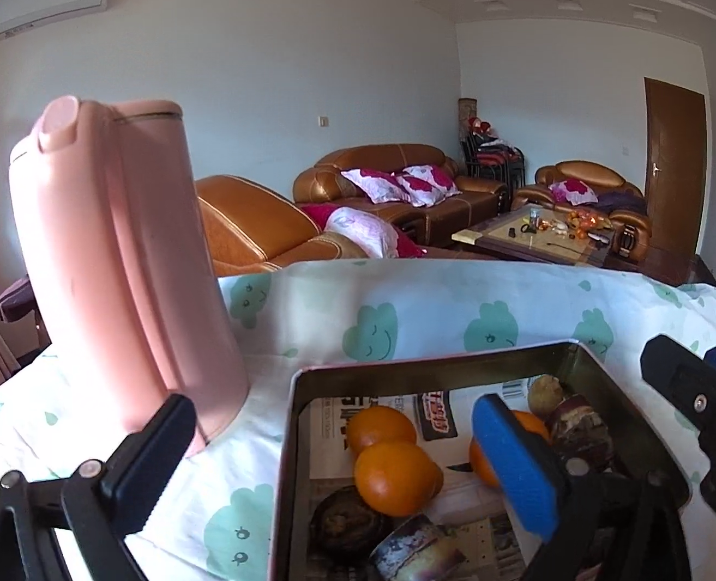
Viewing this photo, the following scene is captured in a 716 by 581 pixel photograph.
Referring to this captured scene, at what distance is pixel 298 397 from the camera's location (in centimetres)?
18.4

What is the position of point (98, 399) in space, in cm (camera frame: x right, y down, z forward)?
(-10.4, 4.4, 10.0)

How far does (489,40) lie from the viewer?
3.347 metres

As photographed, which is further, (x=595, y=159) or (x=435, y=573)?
(x=595, y=159)

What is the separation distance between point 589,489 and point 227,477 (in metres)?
0.188

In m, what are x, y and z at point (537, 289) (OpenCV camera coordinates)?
(0.153, -0.002, 0.255)

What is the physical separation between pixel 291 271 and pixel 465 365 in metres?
0.173

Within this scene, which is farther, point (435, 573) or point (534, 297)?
point (534, 297)

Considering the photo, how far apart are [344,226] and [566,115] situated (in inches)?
149.57

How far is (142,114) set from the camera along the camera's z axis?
12.6 cm

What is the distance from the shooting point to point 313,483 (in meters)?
0.164

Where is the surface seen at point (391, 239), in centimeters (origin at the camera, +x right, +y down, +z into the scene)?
(13.6, -20.6, 134.2)

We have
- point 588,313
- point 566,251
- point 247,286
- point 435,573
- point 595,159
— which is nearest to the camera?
point 435,573

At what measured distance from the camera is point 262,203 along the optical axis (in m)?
1.113

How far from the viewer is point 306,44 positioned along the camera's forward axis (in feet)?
7.370

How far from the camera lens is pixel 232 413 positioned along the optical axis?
214 millimetres

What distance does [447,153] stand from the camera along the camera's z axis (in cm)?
391.9

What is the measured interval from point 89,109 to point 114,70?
231.5cm

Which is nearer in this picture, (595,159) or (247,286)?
(247,286)

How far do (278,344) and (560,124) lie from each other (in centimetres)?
451.9

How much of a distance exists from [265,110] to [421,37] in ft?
8.214

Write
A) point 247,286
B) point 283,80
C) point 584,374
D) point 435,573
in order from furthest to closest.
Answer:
point 283,80
point 247,286
point 584,374
point 435,573

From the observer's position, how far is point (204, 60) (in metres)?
1.736
